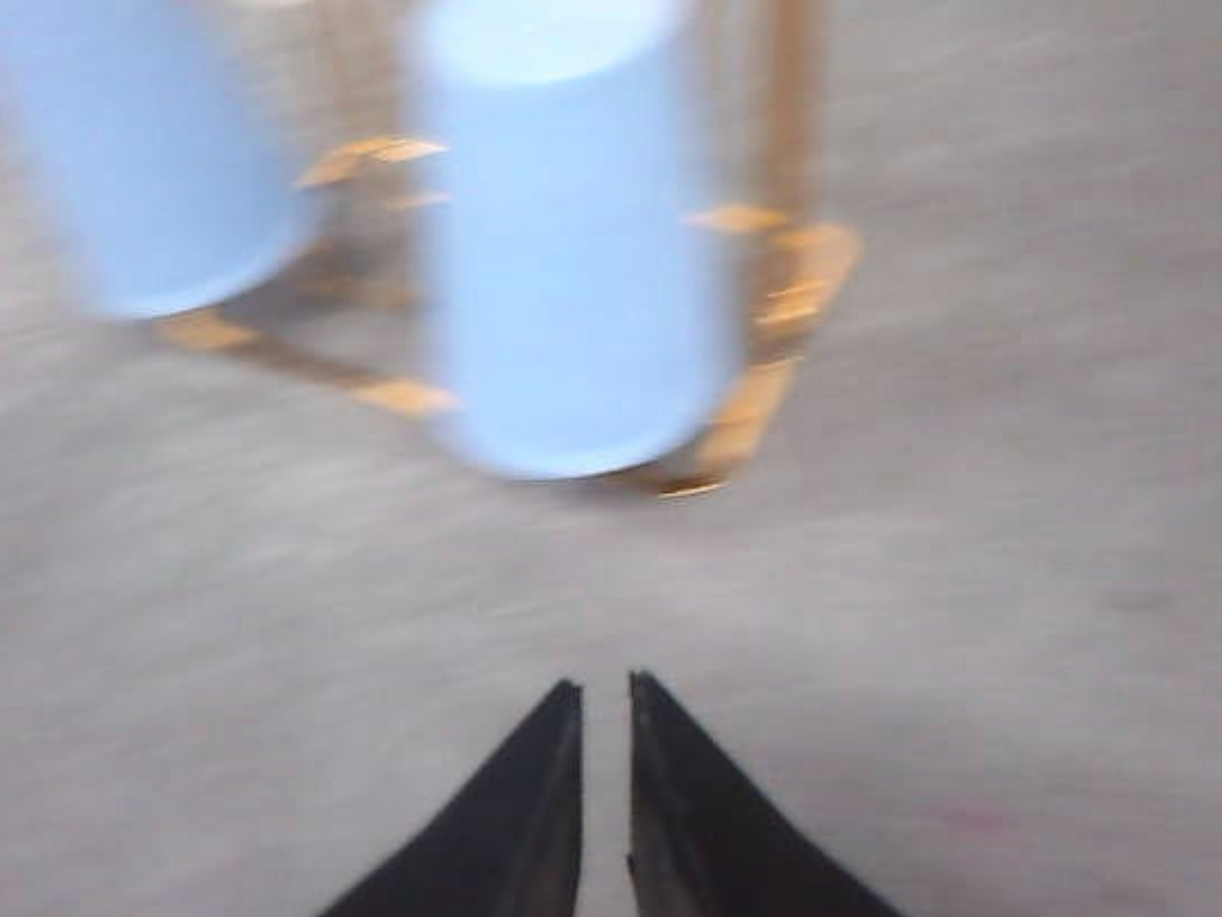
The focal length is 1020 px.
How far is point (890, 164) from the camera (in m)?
0.414
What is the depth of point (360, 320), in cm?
39.2
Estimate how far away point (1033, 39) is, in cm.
45.5
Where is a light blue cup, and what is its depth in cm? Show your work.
Position in the image: (157, 164)
Opposite edges: (21, 148), (223, 53)
Apparent size = sqrt((223 - 21)^2 + (148 - 53)^2) = 223 px
Real size ≈ 6.7 cm
Distance = focal length * real size / apparent size = 1020 * 6.7 / 223 = 30.6 cm
